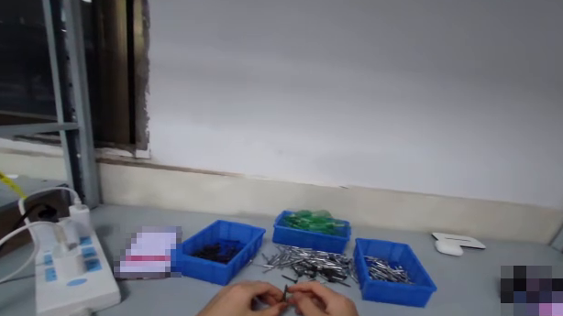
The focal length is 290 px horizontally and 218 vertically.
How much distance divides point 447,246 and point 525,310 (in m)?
0.183

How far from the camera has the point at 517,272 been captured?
41.4 cm

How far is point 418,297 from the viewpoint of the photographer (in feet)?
1.202

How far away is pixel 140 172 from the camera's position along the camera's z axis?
2.136 ft

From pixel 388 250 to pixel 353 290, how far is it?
130mm

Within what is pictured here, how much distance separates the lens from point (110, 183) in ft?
2.152

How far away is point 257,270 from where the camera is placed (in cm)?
42.9

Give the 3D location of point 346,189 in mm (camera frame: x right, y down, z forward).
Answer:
(149, 98, 645)

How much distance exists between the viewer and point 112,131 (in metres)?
0.649

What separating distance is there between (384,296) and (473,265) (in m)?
0.299

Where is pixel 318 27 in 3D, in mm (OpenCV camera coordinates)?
(75, -331, 606)

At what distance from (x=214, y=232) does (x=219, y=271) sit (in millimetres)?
138

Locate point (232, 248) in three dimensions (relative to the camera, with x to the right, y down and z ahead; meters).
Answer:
(-0.087, 0.213, 0.487)

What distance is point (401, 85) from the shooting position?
0.615 metres

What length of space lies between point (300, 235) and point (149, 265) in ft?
0.845

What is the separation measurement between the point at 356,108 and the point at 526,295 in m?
0.521

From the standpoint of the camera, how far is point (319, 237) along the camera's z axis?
511 millimetres

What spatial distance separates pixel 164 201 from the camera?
0.661m
